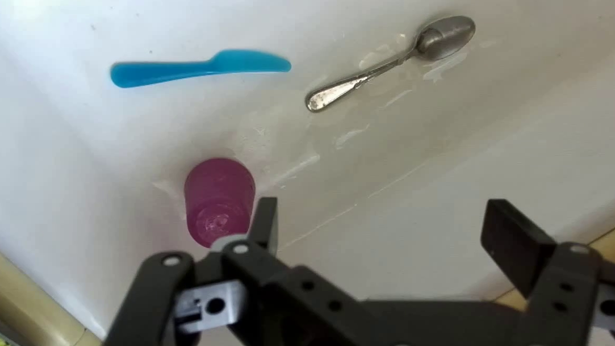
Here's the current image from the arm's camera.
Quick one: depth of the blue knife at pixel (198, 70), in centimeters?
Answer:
38 centimeters.
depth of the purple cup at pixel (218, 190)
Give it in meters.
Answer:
0.36 meters.
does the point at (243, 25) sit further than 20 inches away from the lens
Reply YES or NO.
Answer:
NO.
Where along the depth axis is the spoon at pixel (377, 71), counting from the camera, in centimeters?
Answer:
42 centimeters.
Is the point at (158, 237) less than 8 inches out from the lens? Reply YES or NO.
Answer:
NO.
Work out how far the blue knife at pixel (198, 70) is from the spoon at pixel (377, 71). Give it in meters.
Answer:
0.19 meters.
